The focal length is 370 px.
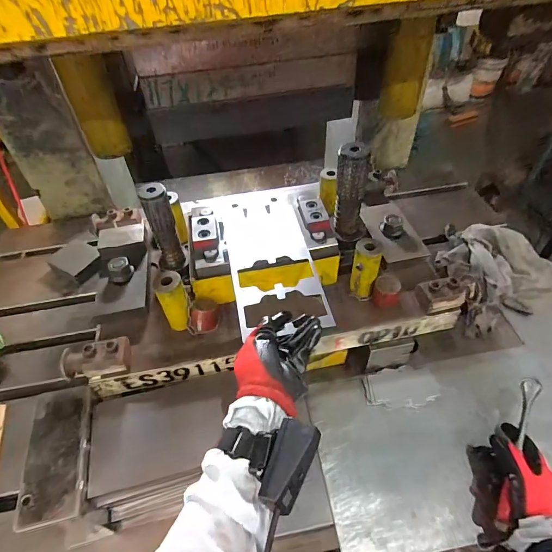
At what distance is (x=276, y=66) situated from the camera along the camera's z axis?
0.373 meters

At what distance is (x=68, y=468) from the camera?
460 millimetres

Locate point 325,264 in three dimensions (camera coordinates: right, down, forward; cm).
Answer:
(8.0, -1.8, 60.7)

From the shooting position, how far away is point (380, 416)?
1.985 ft

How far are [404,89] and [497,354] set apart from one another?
20.79 inches

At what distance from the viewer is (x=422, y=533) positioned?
0.501 metres

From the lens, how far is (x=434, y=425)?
594 millimetres

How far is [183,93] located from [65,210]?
77.3 cm

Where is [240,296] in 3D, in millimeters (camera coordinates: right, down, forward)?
(-49, 29, 511)

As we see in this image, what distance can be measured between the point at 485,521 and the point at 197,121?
210.2 centimetres

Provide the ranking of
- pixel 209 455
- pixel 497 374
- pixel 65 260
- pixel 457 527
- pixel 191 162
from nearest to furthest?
pixel 209 455
pixel 457 527
pixel 497 374
pixel 65 260
pixel 191 162

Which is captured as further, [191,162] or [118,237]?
[191,162]

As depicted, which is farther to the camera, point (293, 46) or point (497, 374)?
point (497, 374)

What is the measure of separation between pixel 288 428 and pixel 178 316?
0.953ft

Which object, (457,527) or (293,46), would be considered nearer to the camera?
(293,46)

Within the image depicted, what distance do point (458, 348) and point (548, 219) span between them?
223.0 cm

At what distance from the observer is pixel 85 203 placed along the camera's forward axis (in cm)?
99.2

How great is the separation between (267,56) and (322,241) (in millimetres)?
280

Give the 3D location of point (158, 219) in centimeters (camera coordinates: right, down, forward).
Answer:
(-17.3, -8.3, 54.5)

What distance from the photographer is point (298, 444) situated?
312 mm

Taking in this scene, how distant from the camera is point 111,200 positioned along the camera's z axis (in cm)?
99.5

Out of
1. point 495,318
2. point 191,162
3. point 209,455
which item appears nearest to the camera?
point 209,455

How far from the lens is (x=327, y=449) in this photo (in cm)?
58.0
